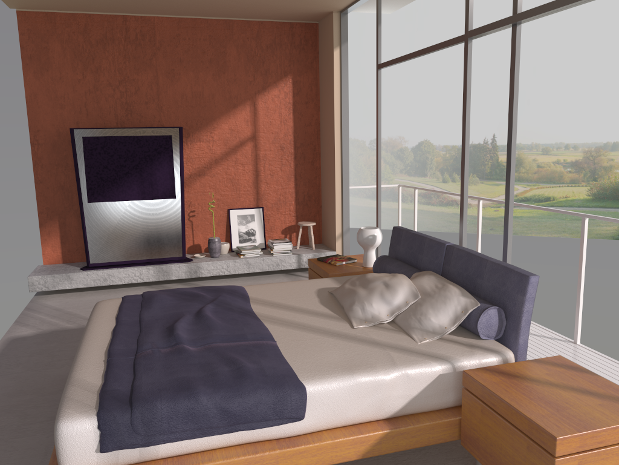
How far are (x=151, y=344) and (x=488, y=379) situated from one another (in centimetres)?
171

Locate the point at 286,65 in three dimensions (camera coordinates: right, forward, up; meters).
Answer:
(-0.30, 6.83, 2.13)

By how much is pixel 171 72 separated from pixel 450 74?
17.8 metres

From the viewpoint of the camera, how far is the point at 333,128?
6.57 meters

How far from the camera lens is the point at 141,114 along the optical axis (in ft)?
21.1

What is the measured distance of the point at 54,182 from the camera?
6.28 m

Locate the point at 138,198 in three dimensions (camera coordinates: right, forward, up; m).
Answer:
(-1.97, 6.15, 0.39)

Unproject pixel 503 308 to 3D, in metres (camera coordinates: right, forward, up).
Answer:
(1.08, 2.99, -0.42)

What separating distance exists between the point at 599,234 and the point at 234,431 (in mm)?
21755

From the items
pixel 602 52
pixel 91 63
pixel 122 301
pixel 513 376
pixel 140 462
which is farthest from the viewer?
pixel 602 52

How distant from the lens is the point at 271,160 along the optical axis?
6971 millimetres

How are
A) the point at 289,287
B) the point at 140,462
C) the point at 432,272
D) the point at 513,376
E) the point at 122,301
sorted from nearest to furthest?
the point at 140,462
the point at 513,376
the point at 432,272
the point at 122,301
the point at 289,287

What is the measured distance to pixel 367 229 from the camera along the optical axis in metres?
4.58

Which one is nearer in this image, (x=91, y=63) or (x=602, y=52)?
(x=91, y=63)

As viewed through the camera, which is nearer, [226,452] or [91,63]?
[226,452]

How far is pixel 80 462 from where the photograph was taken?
2.21 meters

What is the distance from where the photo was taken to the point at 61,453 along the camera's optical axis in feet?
7.21

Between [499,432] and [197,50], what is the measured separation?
18.5ft

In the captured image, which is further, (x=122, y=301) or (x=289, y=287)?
(x=289, y=287)

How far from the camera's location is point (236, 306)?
11.7 feet

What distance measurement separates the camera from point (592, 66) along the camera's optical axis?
19949 mm

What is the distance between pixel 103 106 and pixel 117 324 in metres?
3.87

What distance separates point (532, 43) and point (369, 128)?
7181 millimetres
